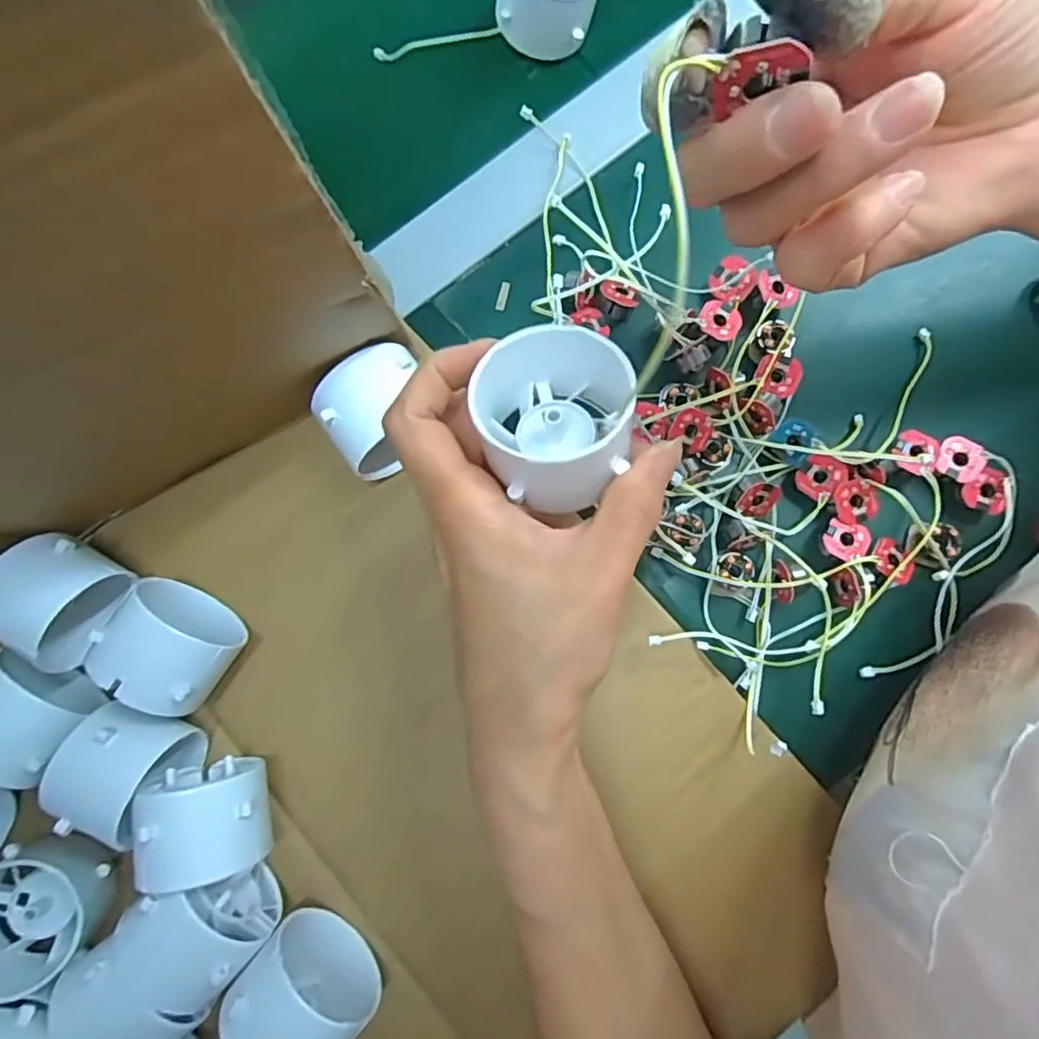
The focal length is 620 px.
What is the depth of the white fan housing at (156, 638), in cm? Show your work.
Edges: (205, 592), (123, 705)
Actual span ≈ 5.8 cm
Apparent span = √((205 − 123)² + (705 − 592)²) = 140 px
Depth = focal length × actual span ÷ apparent span = 620 × 5.8 ÷ 140 = 25.7 cm
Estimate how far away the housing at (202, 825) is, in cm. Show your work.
Edges: (130, 827), (272, 828)
Actual span ≈ 5.7 cm
Apparent span = √((272 − 130)² + (828 − 827)²) = 142 px
Depth = focal length × actual span ÷ apparent span = 620 × 5.7 ÷ 142 = 24.9 cm
